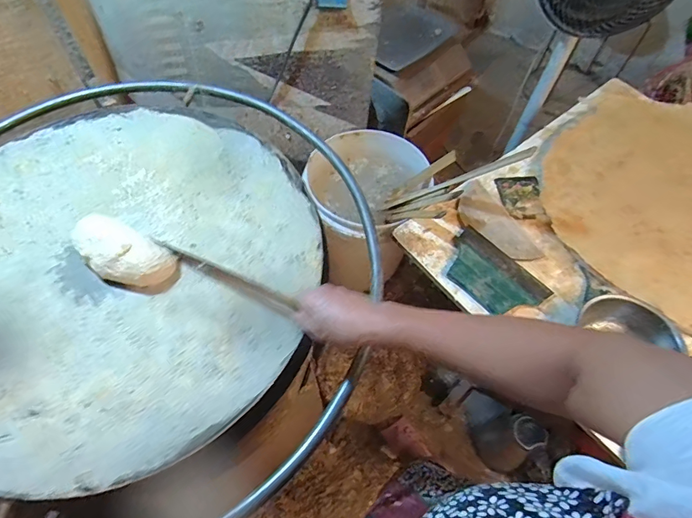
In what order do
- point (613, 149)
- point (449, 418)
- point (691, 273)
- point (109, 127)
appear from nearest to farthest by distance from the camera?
point (109, 127) → point (691, 273) → point (613, 149) → point (449, 418)

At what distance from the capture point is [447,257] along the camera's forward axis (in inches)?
34.12

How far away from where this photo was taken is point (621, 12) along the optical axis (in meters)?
0.94

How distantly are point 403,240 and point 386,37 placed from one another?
2.604 feet

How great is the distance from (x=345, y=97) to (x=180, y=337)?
0.73 metres

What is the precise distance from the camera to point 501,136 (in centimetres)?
156.8

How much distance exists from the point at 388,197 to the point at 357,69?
0.30 metres

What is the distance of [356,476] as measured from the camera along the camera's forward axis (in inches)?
49.99

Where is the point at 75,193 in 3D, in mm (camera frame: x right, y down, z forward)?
(-442, -107, 675)

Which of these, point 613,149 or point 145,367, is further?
point 613,149

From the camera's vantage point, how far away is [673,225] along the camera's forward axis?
0.92 m

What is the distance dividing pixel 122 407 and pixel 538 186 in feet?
2.95

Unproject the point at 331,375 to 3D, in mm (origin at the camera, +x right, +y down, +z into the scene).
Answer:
(-43, 318, 1172)

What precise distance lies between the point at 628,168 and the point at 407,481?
0.80m

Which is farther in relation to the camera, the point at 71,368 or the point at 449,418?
the point at 449,418

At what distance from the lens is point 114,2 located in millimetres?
871

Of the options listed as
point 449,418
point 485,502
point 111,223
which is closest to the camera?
point 485,502

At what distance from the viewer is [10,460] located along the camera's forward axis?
0.48 metres

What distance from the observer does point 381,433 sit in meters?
1.32

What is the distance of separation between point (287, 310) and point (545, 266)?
0.56m

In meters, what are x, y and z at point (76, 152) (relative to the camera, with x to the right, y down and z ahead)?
(-0.471, -0.186, 0.725)

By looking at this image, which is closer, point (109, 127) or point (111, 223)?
point (111, 223)

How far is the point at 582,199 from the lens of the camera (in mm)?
935
